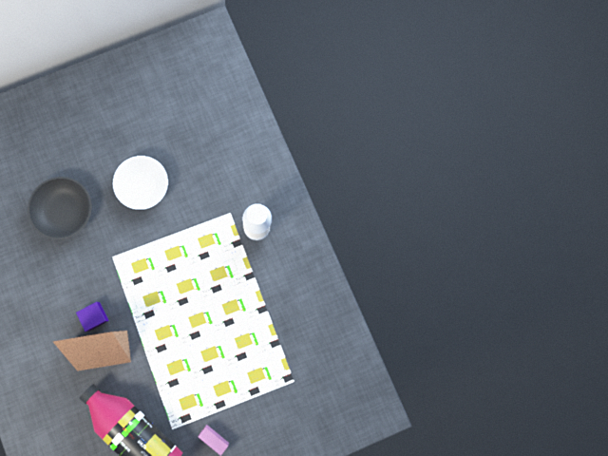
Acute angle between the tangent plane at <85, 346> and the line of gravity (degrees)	26
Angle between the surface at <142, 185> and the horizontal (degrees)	0
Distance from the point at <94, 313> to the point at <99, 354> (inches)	2.7
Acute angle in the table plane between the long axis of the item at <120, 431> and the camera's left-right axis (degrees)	42
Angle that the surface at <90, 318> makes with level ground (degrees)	0
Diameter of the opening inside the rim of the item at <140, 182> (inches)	3.3
